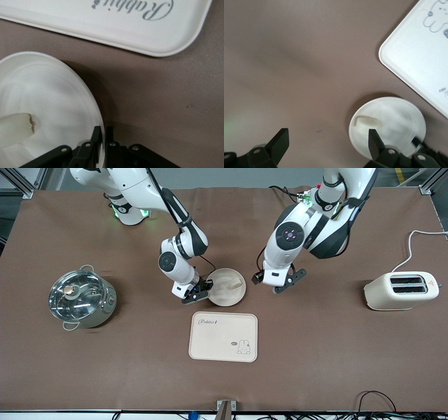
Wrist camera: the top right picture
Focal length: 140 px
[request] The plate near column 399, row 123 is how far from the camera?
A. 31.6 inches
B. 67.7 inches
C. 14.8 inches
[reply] C
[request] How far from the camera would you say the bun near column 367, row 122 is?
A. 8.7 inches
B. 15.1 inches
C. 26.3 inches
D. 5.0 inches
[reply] B
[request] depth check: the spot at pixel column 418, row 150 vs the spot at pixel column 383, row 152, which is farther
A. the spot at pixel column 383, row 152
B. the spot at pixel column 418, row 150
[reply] B
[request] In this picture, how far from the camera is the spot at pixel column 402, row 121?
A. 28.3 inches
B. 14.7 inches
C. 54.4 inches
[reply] B
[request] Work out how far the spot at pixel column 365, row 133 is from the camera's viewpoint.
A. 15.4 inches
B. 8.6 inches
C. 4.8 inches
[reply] A
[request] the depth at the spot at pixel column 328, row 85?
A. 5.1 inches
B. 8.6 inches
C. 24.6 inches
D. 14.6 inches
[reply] D
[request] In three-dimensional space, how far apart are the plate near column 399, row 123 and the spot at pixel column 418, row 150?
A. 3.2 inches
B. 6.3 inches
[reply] A
